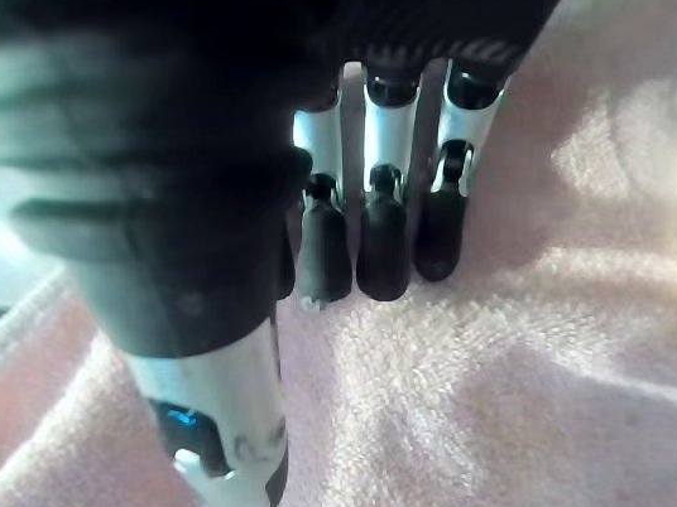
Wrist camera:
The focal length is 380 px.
**Question:** Hey, which is nearer the camera, the spot at pixel x=437, y=273 or the spot at pixel x=265, y=338? Return JSON.
**Answer:** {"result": "spot at pixel x=265, y=338"}

**Question:** What depth would a depth sensor at the camera report for the spot at pixel x=445, y=230, in mm? Return JSON.
**Answer:** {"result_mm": 131}

**Question:** Give me the depth of the spot at pixel x=430, y=397. Use mm. Return JSON.
**Answer:** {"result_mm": 112}

